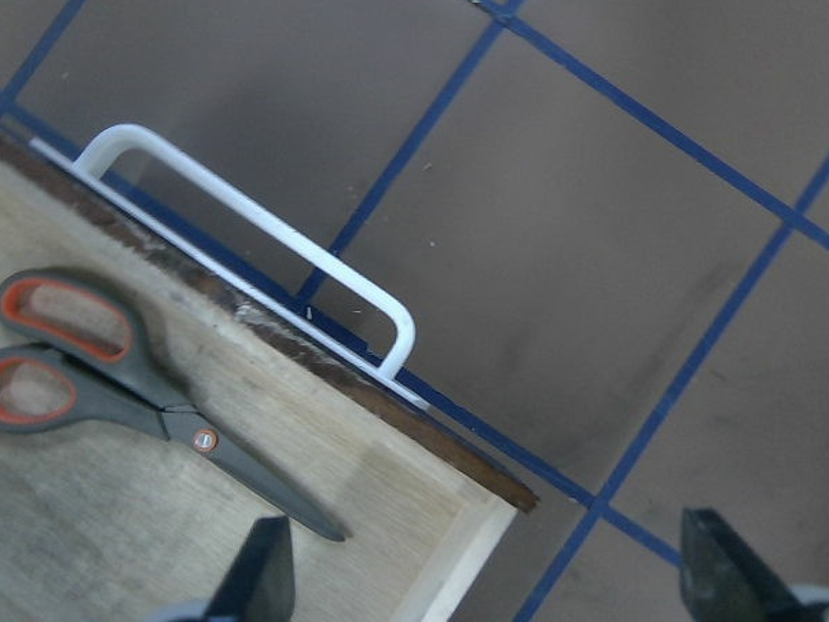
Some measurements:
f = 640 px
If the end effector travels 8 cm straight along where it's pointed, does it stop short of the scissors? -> Yep
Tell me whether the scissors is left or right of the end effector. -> To grasp the scissors, the jaws have to slide left.
